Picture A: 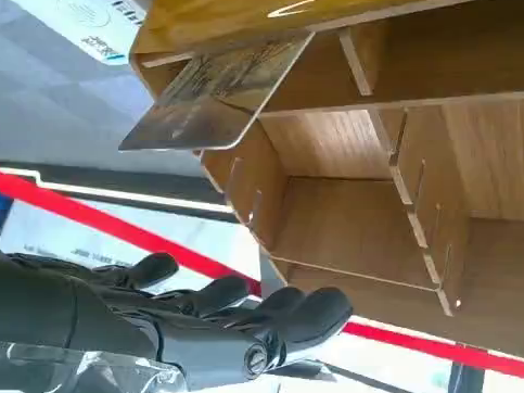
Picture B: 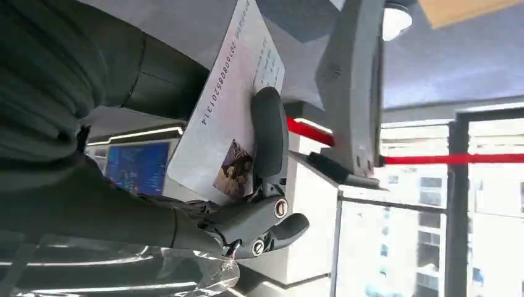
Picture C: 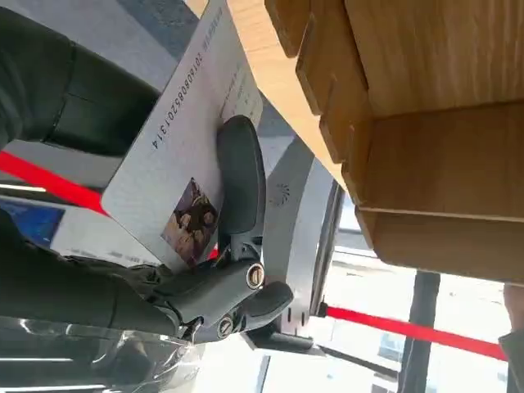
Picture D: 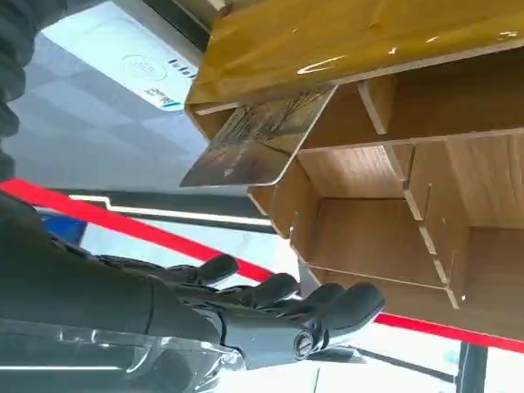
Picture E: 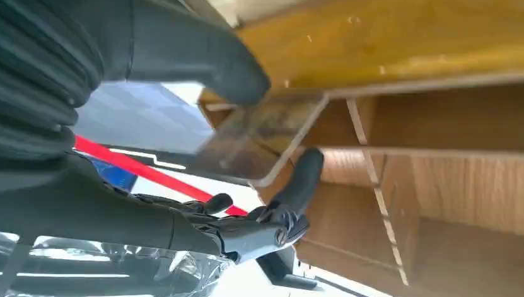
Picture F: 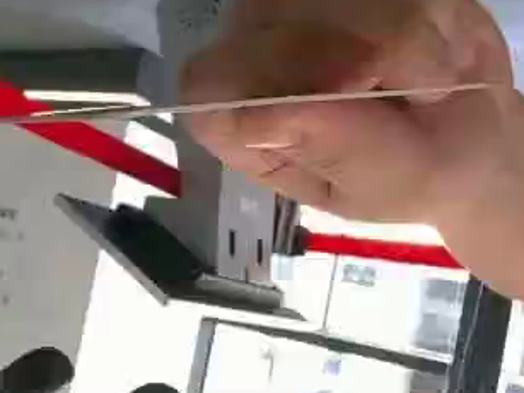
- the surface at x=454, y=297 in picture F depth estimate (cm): 343.7
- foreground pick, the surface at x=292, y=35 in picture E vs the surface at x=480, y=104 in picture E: surface at x=480, y=104 in picture E
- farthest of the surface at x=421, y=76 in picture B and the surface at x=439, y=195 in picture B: surface at x=439, y=195 in picture B
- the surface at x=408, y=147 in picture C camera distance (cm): 17.1
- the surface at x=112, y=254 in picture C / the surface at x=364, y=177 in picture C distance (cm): 392.9
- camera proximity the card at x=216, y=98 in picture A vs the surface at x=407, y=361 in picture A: card at x=216, y=98 in picture A
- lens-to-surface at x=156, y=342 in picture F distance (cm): 346.8
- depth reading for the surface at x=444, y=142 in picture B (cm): 297.1
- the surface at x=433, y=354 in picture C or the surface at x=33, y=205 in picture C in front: surface at x=433, y=354 in picture C
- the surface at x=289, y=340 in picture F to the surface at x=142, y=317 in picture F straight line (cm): 76.3
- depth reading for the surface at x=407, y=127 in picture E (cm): 11.6
